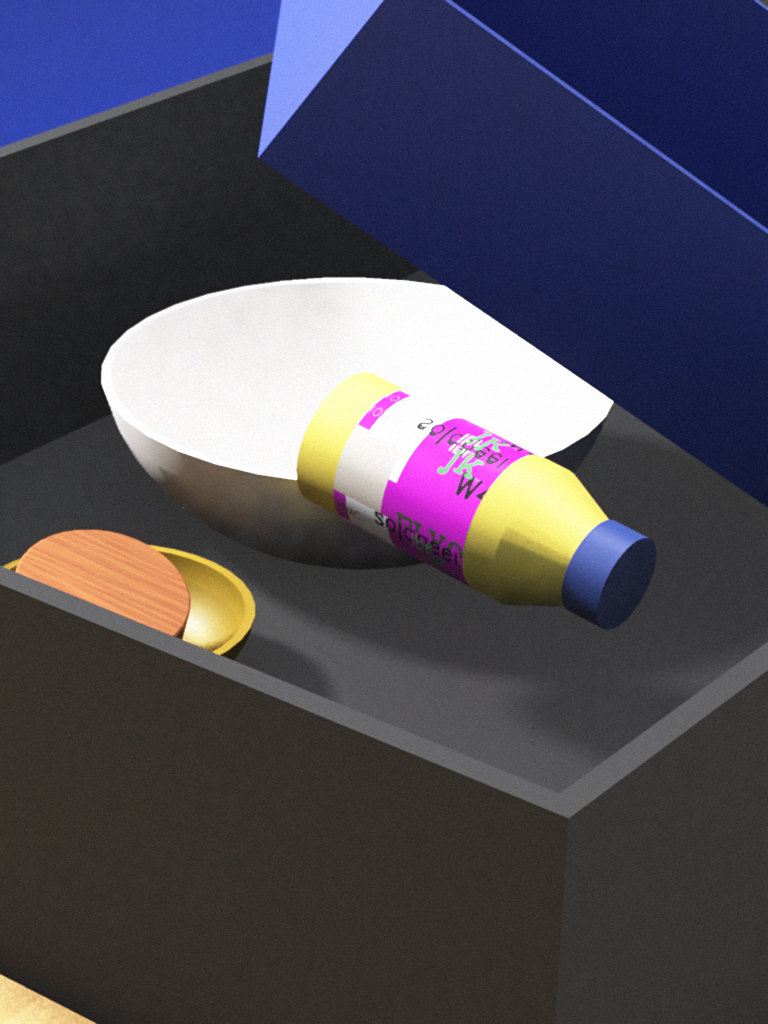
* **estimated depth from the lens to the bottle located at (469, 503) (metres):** 0.847
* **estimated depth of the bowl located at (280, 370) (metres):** 1.064
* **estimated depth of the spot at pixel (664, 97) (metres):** 1.033
